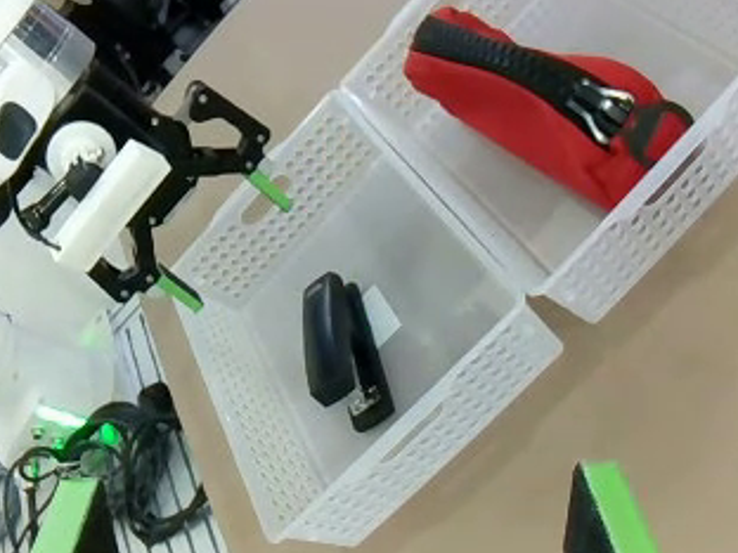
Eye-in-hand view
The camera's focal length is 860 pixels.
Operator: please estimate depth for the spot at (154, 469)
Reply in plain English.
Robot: The camera is 37.0 in from the spot at (154, 469).
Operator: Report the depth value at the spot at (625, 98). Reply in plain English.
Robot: Somewhere near 18.2 in.
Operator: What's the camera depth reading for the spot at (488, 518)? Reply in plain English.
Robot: 19.6 in or so.
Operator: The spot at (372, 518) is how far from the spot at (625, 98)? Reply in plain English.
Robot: Looks like 11.8 in.
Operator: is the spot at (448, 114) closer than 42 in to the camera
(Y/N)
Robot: Y
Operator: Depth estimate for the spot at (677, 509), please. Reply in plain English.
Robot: Close to 16.8 in.
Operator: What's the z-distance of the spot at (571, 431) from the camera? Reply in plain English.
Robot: About 19.3 in.
